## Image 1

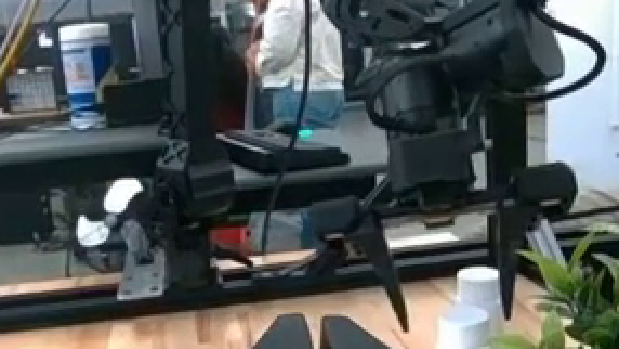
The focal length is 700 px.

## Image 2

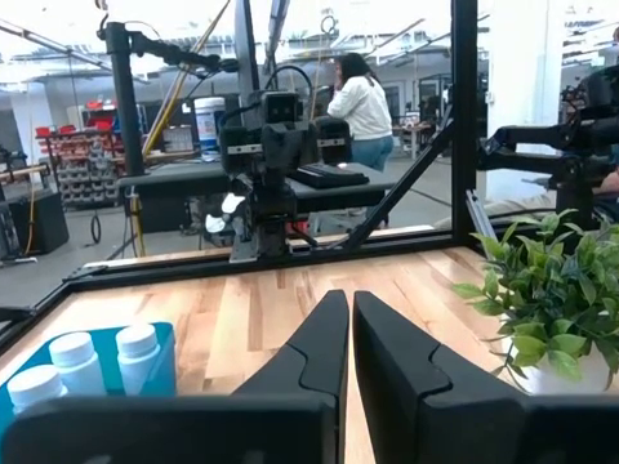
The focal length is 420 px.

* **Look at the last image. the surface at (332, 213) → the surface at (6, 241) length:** 3476 millimeters
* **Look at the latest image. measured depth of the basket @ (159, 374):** 393 millimeters
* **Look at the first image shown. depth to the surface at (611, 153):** 3537 millimeters
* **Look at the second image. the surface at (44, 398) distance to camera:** 336 millimeters
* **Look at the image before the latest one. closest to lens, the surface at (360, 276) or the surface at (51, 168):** the surface at (360, 276)
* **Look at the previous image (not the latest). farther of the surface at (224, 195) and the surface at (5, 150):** the surface at (5, 150)
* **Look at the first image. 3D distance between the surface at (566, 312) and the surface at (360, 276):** 412 millimeters
